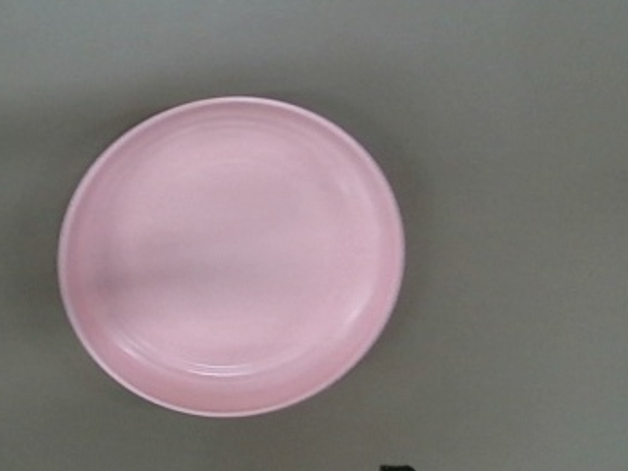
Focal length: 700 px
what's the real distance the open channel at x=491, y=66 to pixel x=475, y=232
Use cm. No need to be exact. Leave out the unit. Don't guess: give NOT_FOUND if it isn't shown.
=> NOT_FOUND
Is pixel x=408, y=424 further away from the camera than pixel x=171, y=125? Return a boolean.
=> true
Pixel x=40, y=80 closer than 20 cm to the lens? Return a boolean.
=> false
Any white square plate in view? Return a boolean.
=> false
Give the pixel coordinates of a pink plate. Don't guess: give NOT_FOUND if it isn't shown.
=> x=230, y=254
